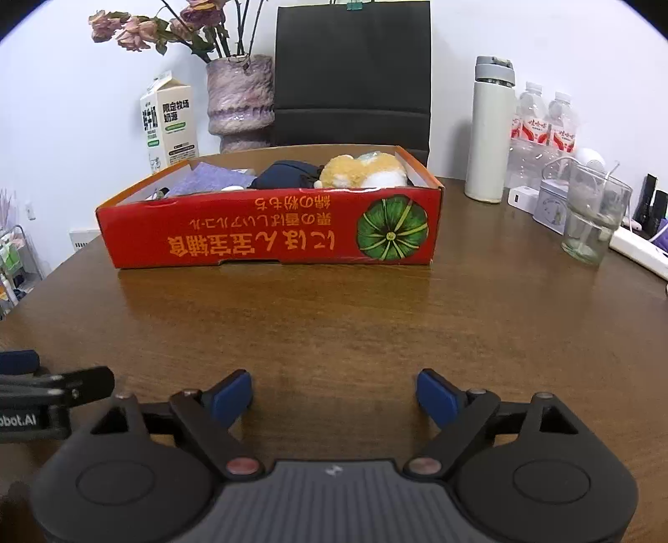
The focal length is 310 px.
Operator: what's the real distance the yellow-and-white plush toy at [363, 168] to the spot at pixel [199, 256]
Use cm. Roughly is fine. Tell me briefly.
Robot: My estimate is 20 centimeters.
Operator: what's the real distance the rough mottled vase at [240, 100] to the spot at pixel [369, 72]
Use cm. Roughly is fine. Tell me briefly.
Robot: My estimate is 22 centimeters.
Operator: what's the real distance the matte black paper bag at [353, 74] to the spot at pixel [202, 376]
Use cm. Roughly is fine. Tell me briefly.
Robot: My estimate is 47 centimeters.
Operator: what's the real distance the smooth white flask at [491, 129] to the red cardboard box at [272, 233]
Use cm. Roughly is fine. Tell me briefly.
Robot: My estimate is 36 centimeters.
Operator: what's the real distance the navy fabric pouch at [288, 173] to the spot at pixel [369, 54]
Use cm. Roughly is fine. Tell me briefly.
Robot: My estimate is 25 centimeters.
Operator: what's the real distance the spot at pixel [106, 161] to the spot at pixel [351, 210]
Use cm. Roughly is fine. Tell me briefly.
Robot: My estimate is 90 centimeters.
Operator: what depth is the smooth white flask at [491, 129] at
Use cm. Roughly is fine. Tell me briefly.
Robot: It's roughly 36 centimeters from the lens.
